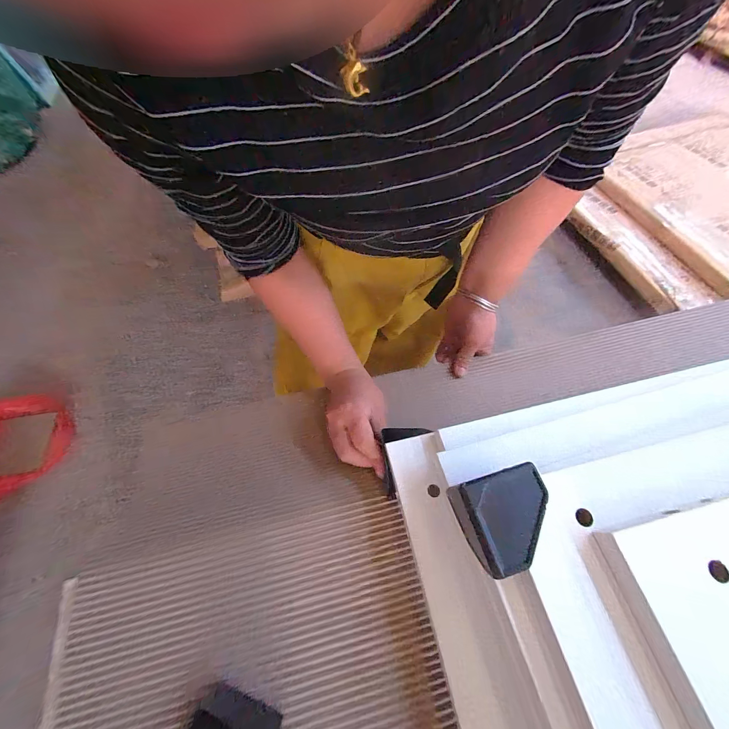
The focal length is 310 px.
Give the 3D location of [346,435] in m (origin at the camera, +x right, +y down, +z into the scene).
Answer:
(-0.019, 0.077, 0.332)

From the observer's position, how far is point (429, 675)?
24.8cm

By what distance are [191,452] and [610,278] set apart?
1924 mm

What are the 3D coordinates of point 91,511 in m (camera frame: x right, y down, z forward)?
(-0.910, 0.492, 1.023)

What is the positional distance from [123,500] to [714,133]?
10.066ft

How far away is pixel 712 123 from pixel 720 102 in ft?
0.50

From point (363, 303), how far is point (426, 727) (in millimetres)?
503

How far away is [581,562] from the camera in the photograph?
202 millimetres

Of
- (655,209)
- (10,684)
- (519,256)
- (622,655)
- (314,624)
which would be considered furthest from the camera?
(655,209)

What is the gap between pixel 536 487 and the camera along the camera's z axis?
0.719 feet

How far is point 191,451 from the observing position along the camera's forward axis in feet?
3.94

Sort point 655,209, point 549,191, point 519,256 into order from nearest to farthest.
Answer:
point 549,191, point 519,256, point 655,209

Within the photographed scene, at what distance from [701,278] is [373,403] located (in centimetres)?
162.4

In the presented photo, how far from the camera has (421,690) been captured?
24.6cm

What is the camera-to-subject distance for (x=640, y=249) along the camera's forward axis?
51.97 inches

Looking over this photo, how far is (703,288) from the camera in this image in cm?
119.5

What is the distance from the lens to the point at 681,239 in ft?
4.31

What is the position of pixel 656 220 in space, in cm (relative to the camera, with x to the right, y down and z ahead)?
(130.7, -64.7, 137.5)

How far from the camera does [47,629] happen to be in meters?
0.88

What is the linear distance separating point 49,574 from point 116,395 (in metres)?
0.58

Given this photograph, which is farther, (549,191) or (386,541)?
(549,191)

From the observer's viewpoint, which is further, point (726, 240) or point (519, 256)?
point (726, 240)

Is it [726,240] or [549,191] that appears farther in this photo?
[726,240]
